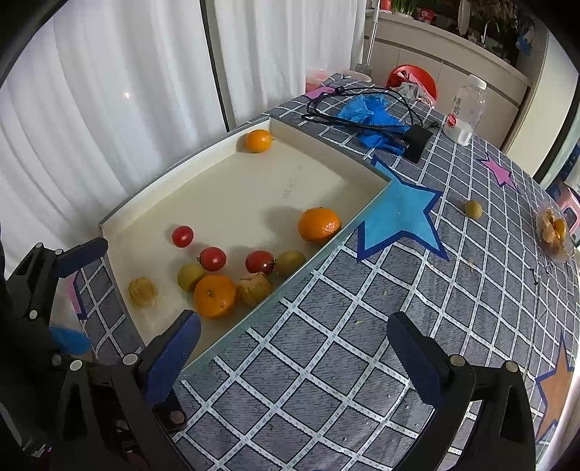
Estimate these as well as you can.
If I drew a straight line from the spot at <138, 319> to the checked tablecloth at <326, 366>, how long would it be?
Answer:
17.2 centimetres.
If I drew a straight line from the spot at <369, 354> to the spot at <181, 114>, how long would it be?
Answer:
68.6 centimetres.
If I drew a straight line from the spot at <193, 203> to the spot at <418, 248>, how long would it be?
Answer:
26.1 centimetres.
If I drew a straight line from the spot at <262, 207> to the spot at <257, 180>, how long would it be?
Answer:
4.5 centimetres.
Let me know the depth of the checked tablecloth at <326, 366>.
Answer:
16.1 centimetres.
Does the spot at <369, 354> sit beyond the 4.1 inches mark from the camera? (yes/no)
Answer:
Yes.
